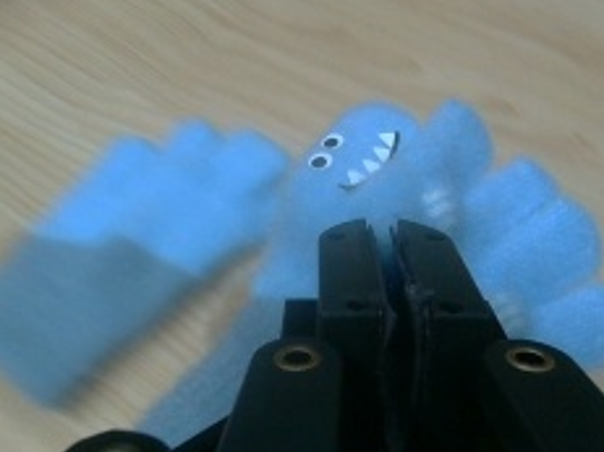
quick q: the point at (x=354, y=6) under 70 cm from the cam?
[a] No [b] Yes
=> [b] Yes
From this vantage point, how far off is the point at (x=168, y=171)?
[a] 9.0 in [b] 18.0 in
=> [a] 9.0 in
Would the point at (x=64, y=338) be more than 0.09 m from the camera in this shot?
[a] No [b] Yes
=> [b] Yes
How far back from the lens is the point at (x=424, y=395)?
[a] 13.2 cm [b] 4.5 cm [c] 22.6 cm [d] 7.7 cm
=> [d] 7.7 cm
